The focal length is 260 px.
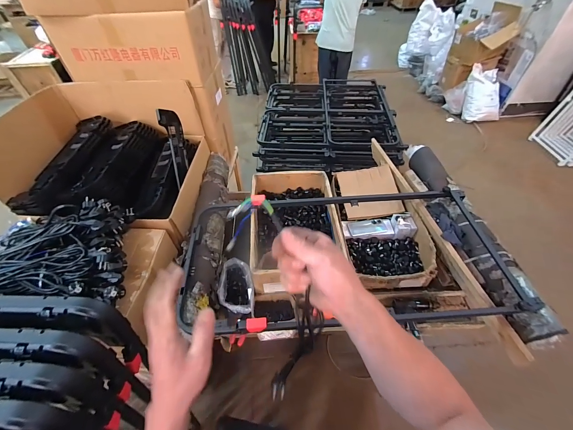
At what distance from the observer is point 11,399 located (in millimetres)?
501

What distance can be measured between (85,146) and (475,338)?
7.046 ft

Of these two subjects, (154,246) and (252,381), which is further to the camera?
(252,381)

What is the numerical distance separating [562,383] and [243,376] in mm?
1450

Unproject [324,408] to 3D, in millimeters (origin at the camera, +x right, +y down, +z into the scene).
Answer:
(198, 994, 1328)

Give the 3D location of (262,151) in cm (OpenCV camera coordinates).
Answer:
(-17.2, -45.2, 185.2)

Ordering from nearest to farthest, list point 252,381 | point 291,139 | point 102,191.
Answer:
point 102,191, point 252,381, point 291,139

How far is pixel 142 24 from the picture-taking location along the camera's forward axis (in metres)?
0.938

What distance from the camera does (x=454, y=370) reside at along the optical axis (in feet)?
5.076

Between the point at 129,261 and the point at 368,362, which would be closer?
the point at 368,362

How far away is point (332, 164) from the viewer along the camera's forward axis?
1.882 meters

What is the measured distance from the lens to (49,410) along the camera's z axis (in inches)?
20.51

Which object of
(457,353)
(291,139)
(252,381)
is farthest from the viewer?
(291,139)

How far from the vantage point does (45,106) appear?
3.352ft

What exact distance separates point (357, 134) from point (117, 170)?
1816 millimetres

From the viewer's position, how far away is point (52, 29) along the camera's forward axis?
933mm

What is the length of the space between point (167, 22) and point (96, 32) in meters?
0.274

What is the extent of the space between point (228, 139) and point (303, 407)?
4.960 ft

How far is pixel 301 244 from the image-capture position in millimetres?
344

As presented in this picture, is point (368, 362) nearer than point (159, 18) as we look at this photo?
Yes

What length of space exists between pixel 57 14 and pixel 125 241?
0.832 m

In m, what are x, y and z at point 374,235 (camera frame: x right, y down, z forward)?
(0.373, 0.087, 1.096)

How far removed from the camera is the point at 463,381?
1.524m
